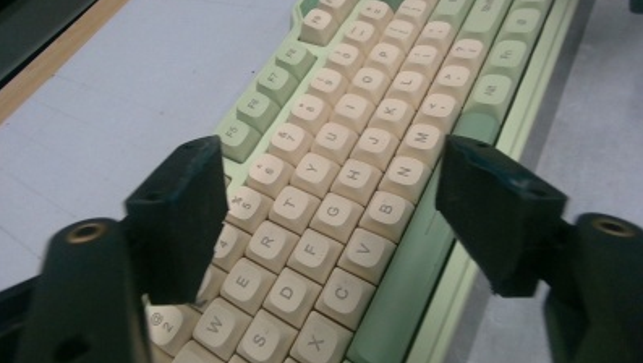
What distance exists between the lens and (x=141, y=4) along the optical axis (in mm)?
342

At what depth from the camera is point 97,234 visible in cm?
7.1

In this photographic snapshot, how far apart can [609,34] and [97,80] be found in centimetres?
36.3

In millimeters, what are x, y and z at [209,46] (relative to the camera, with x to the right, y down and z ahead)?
(-90, -109, 281)

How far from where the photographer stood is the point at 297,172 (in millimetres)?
159

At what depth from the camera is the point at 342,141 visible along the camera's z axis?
0.163 meters

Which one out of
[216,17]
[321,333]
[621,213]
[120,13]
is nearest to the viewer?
[321,333]

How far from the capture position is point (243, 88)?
24.6 cm

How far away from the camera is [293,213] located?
0.150m

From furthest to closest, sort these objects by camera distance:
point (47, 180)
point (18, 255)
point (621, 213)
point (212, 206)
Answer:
point (47, 180) → point (18, 255) → point (621, 213) → point (212, 206)

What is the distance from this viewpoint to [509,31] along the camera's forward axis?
0.577 ft

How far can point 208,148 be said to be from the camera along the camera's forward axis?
0.099 meters

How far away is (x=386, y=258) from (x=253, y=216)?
0.191 ft

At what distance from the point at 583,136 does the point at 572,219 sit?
4.6 cm

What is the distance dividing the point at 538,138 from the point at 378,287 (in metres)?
0.113

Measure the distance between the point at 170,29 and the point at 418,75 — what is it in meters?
0.239

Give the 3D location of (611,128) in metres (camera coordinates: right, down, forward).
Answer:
(0.138, -0.025, 0.169)

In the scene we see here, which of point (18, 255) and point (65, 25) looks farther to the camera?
point (65, 25)

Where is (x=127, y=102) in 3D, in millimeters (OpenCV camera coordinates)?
(-151, -61, 269)

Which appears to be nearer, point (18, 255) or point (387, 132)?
point (387, 132)

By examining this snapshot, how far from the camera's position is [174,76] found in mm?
271

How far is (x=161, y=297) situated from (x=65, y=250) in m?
0.023

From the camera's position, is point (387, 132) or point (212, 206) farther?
point (387, 132)
